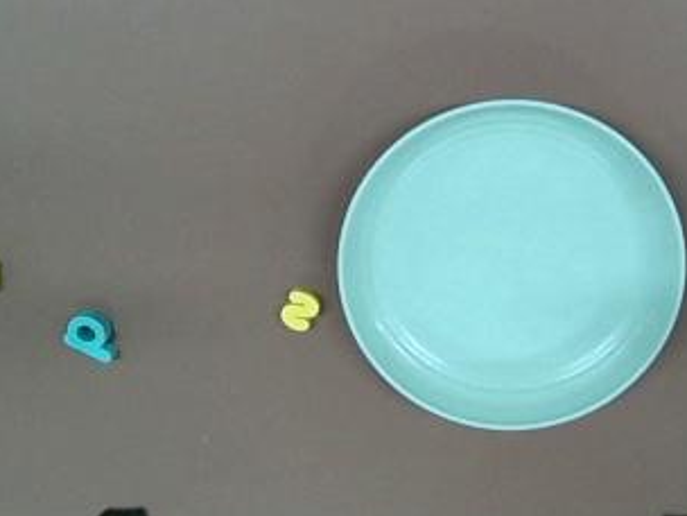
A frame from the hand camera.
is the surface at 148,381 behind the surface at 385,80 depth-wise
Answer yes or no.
Yes.
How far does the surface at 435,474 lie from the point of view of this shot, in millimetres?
Around 568mm.
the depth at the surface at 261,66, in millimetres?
Approximately 502mm.
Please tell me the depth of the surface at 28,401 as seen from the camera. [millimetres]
Approximately 598mm.
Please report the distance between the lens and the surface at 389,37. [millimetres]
It's roughly 484mm from the lens.
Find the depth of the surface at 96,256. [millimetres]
Depth: 557mm.
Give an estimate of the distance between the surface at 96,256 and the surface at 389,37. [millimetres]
They're about 224mm apart.
